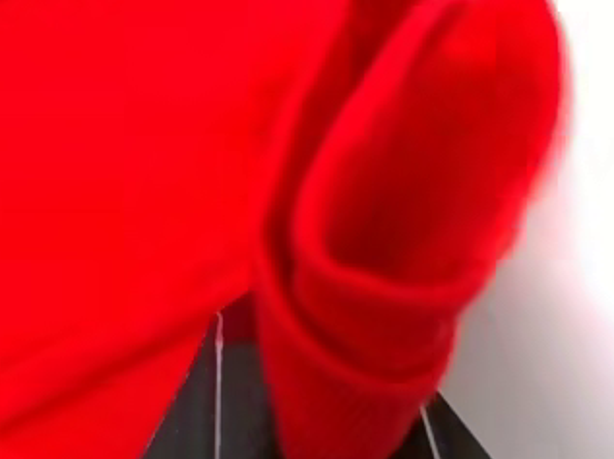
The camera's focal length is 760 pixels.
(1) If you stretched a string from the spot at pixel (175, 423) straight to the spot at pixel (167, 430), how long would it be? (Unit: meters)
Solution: 0.001 m
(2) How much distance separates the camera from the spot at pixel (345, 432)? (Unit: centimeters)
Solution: 6.3 cm
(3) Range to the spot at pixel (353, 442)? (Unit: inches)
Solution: 2.5 in
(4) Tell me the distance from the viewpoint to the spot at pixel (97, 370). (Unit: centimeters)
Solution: 11.4 cm
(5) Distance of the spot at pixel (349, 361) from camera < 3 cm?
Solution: No
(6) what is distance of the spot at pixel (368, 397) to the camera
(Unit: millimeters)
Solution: 64 mm
